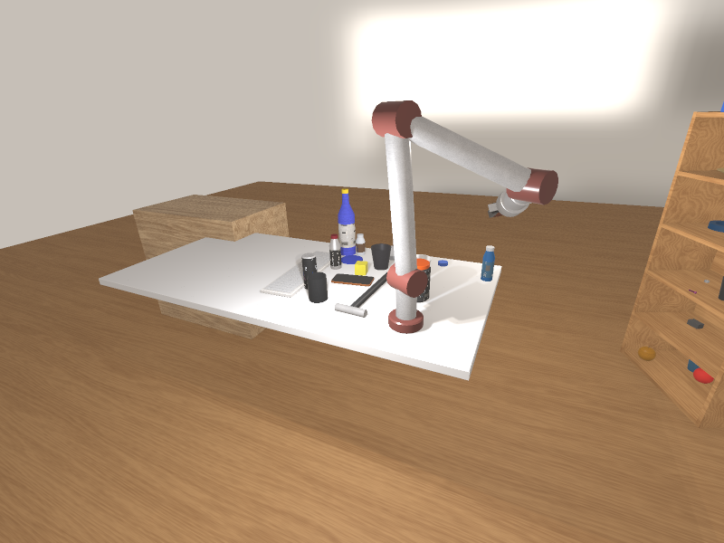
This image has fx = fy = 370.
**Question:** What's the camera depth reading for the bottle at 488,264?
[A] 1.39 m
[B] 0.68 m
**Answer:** [A] 1.39 m

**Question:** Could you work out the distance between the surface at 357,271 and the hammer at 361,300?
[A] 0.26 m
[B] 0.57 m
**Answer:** [A] 0.26 m

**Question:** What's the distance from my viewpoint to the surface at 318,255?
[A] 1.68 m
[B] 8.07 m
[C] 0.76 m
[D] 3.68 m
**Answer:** [A] 1.68 m

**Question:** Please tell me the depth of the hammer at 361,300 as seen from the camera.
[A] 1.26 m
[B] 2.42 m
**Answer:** [A] 1.26 m

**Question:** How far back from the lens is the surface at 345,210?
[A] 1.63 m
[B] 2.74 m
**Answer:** [A] 1.63 m

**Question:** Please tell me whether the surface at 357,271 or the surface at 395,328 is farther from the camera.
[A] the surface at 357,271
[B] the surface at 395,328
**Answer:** [A] the surface at 357,271

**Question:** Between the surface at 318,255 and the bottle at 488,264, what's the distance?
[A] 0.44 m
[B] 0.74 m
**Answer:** [B] 0.74 m

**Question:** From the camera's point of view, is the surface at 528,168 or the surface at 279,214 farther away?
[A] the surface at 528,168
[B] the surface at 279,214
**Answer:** [B] the surface at 279,214

